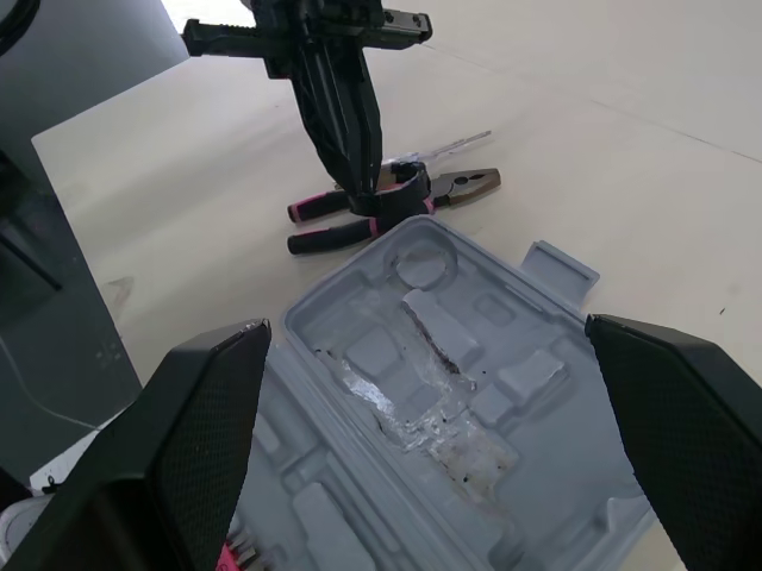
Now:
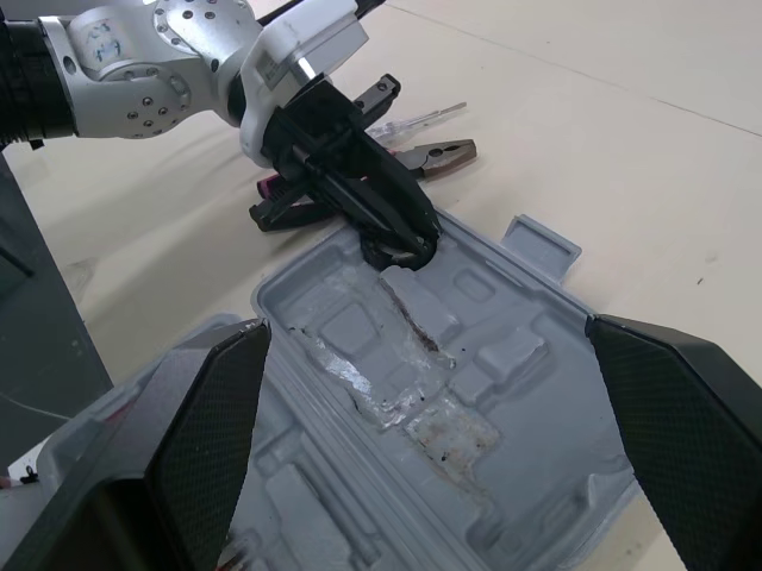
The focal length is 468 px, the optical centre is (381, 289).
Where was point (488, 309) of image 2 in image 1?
[508, 333]
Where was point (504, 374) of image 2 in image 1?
[524, 396]
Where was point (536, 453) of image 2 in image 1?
[556, 476]
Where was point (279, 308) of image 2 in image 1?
[306, 331]
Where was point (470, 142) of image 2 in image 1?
[495, 170]
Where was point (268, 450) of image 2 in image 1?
[294, 468]
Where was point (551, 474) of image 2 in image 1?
[571, 497]
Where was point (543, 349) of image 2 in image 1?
[563, 372]
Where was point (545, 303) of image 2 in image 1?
[565, 328]
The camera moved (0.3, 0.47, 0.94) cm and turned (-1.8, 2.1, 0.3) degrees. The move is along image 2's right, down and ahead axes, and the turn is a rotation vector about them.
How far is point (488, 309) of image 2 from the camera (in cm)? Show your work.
Match in image 1: (508, 333)
Lens distortion: small
With the camera's turn undone = (508, 333) rotated by (1.8, -2.1, -0.3) degrees = (490, 317)
Parallax in y = 317 - 309 = 8 px, too small to triangulate
Depth by eye: about 23.3 cm
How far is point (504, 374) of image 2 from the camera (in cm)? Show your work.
Match in image 1: (524, 396)
Lens distortion: small
With the camera's turn undone = (524, 396) rotated by (1.8, -2.1, -0.3) degrees = (505, 379)
Parallax in y = 379 - 374 = 5 px, too small to triangulate
Depth by eye: about 21.0 cm
